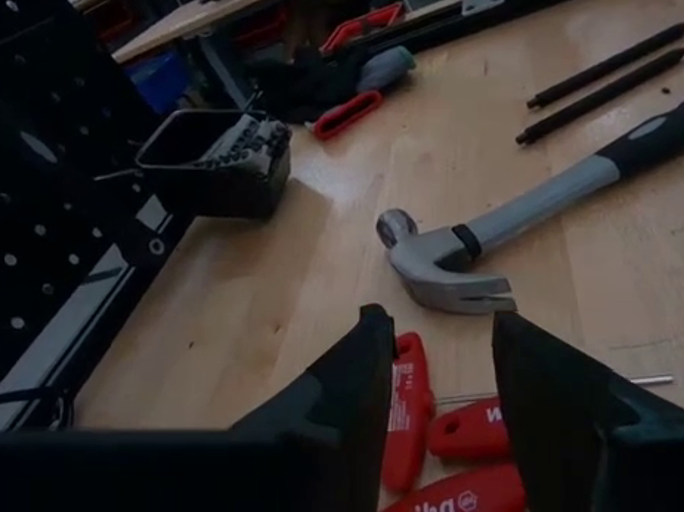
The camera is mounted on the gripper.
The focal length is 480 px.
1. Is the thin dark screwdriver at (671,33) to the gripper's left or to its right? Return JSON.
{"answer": "right"}
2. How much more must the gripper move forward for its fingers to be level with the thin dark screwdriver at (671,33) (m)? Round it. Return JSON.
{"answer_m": 0.32}
